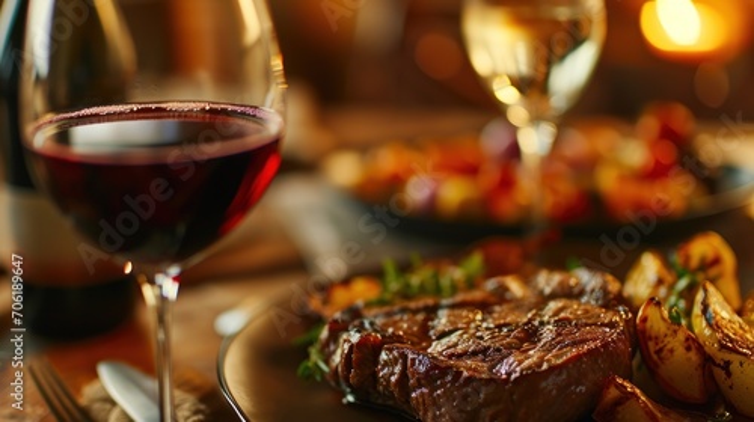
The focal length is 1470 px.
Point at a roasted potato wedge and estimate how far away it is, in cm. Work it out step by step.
Pixel: (673, 354)
Edges: (641, 306), (703, 401)
Span in pixels = √((703 − 641)² + (401 − 306)²) = 113 px
Actual span ≈ 4.4 cm
Distance = focal length × actual span / span in pixels = 1470 × 4.4 / 113 = 57.2 cm
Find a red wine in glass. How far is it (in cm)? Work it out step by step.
Pixel: (156, 172)
Edges: (41, 181), (279, 163)
Span in pixels = √((279 − 41)² + (181 − 163)²) = 239 px
Actual span ≈ 8.7 cm
Distance = focal length × actual span / span in pixels = 1470 × 8.7 / 239 = 53.5 cm
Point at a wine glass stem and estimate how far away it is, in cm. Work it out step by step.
Pixel: (534, 166)
Edges: (536, 121), (536, 232)
Span in pixels = 232 − 121 = 111 px
Actual span ≈ 6.5 cm
Distance = focal length × actual span / span in pixels = 1470 × 6.5 / 111 = 86.1 cm
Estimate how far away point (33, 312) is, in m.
0.755
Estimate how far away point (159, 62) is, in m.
0.614
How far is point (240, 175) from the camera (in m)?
0.540
